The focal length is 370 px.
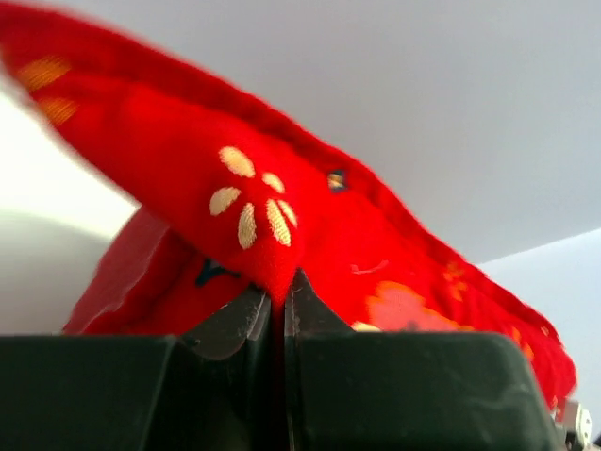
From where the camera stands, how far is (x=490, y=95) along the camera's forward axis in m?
0.469

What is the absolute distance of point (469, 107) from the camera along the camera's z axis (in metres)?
0.483

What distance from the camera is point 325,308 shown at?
0.097 meters

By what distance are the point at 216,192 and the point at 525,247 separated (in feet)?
3.079

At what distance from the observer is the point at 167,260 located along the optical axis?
0.138m

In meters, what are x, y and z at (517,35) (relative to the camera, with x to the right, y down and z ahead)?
(0.236, -0.206, 0.401)

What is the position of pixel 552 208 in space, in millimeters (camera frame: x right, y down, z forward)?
(506, -33, 736)

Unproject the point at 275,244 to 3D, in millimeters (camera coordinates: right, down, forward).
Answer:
(-8, 6, 116)

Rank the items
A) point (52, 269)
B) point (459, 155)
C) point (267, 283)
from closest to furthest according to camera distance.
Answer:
point (267, 283), point (52, 269), point (459, 155)

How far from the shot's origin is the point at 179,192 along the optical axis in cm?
13.8

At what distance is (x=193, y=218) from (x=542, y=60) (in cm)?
47.7

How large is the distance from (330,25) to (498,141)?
326mm

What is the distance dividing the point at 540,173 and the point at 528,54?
0.274 meters

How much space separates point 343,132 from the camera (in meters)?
0.499

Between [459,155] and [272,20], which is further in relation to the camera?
[459,155]

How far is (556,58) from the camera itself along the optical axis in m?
0.430

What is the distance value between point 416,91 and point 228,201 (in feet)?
1.290

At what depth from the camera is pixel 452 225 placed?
0.757 metres

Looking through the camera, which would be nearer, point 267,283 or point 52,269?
point 267,283

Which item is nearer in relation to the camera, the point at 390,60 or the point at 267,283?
the point at 267,283

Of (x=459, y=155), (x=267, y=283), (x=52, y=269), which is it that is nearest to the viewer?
(x=267, y=283)

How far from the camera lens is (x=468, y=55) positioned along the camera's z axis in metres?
0.415

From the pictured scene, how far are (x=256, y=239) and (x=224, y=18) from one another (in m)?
0.315
